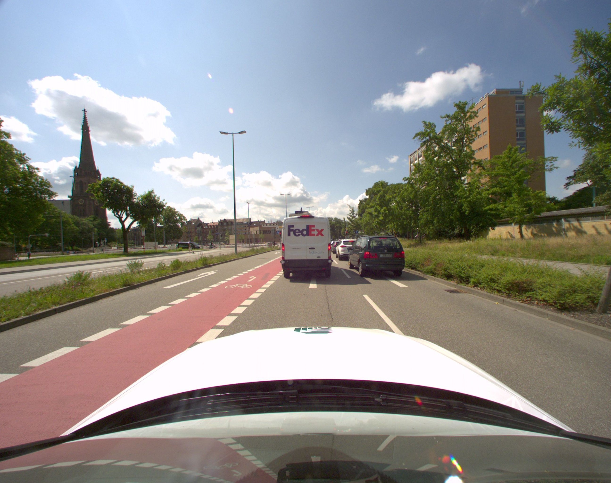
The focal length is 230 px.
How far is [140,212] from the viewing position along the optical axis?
3425 centimetres

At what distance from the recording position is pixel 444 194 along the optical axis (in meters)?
25.9

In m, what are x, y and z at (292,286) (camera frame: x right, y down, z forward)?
(-0.58, 1.56, 7.82)

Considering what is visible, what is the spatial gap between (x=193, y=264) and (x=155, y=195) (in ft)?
94.1

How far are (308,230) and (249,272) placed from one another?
4.61m

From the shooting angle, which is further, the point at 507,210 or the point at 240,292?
the point at 507,210

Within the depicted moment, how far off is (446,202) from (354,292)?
26059 millimetres

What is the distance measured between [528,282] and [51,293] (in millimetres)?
12087

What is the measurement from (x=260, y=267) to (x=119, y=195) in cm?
3108

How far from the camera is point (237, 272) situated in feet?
38.2

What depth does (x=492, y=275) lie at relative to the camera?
6.16 metres

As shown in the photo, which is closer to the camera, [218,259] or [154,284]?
[154,284]

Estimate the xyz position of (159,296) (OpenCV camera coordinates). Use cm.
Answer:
(-437, 160, 664)

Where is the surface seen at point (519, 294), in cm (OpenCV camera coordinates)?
(482, 123, 525)

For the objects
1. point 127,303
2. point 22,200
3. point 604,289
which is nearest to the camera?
point 604,289

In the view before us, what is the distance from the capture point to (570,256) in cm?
1036

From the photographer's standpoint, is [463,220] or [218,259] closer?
[218,259]

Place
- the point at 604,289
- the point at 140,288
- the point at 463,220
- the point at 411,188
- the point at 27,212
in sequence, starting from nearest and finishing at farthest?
the point at 604,289, the point at 140,288, the point at 463,220, the point at 411,188, the point at 27,212

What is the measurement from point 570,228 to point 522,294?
27620 millimetres

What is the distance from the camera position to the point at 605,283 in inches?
180

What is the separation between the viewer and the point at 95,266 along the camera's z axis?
19161 millimetres

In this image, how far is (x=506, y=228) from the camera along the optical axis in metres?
29.8

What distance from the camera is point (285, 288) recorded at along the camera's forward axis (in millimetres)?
7805
